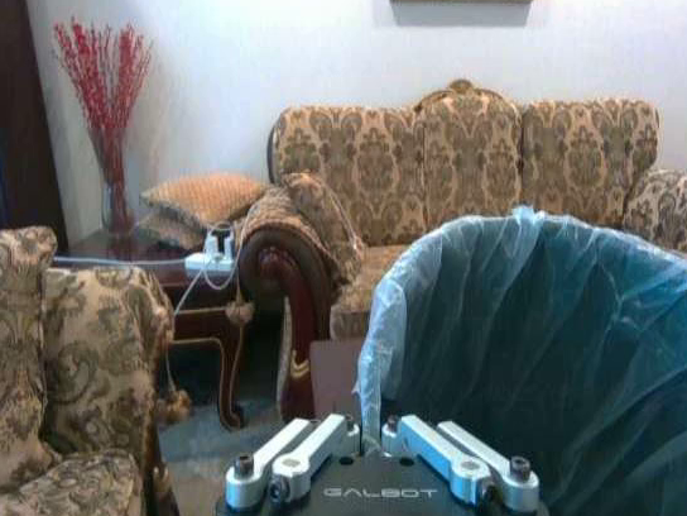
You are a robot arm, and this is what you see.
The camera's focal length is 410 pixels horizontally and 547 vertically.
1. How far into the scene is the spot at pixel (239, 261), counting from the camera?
Around 1428 millimetres.
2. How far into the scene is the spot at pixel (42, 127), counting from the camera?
Around 2027 millimetres.
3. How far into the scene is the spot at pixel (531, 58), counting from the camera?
Around 2304 millimetres.
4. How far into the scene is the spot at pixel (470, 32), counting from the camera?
Around 2248 millimetres.
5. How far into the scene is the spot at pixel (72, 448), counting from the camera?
Around 851 millimetres.
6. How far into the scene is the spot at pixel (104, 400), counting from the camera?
Around 857 millimetres.
